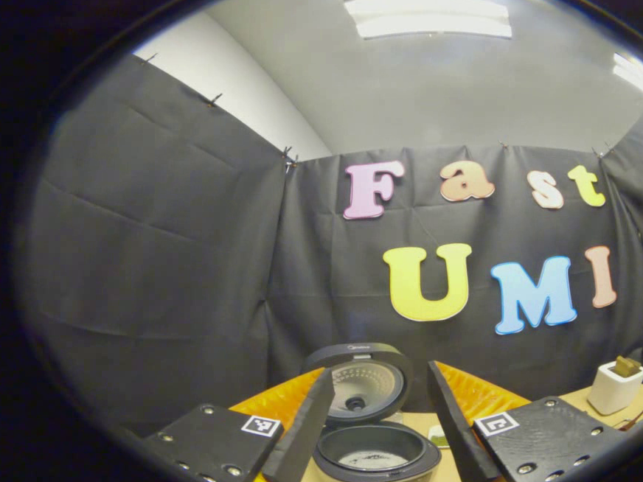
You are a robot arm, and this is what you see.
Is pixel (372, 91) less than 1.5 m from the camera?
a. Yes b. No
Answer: b. No
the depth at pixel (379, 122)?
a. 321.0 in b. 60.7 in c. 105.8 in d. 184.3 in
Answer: c. 105.8 in
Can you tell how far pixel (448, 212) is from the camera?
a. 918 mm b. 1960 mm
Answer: a. 918 mm
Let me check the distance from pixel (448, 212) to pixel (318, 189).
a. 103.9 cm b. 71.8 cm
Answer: b. 71.8 cm
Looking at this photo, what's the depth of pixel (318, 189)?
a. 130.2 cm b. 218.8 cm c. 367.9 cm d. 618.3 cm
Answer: a. 130.2 cm
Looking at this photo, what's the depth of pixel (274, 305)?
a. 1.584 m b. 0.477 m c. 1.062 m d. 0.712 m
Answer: c. 1.062 m
